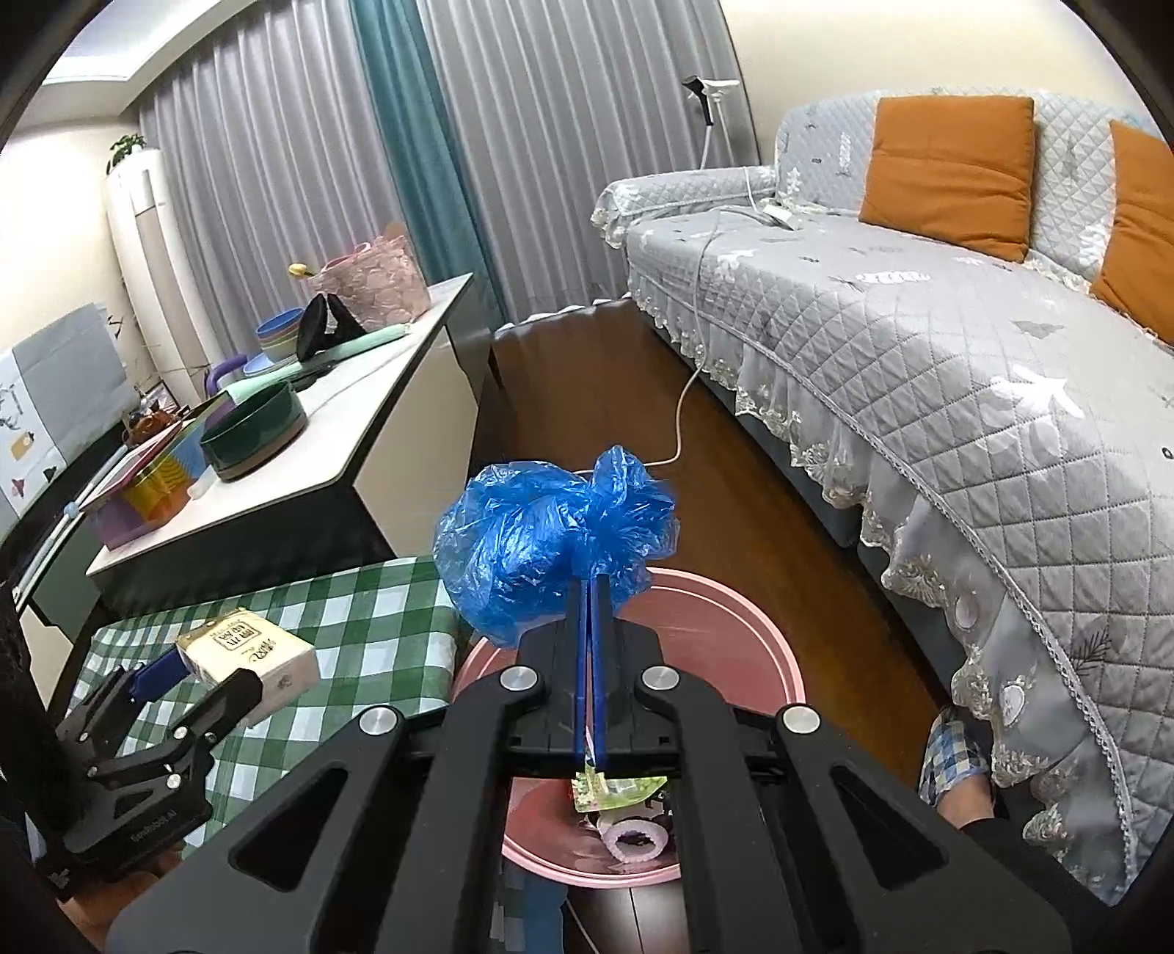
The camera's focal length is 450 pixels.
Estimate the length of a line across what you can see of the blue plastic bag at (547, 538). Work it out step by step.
Physical size ≈ 7.6 cm
Edge pixels: (442, 578), (670, 494)
Apparent size = √((670 - 442)² + (578 - 494)²) = 243 px
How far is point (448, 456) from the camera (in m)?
0.67
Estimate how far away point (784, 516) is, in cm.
73.0
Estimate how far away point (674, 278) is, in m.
0.98
